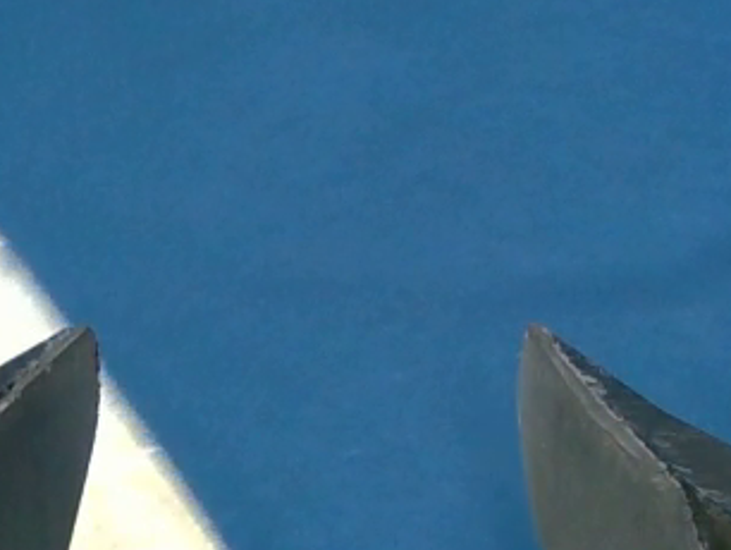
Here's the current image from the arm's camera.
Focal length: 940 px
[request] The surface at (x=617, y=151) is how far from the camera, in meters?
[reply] 0.302 meters
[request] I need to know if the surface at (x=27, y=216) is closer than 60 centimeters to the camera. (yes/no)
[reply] Yes
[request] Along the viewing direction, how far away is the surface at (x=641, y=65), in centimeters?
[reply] 30.4 centimeters
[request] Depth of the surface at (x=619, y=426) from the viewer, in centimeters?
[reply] 10.3 centimeters
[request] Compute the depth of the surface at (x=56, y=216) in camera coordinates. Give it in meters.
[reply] 0.315 meters
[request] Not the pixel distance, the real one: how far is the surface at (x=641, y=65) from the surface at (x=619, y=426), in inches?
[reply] 8.9 inches
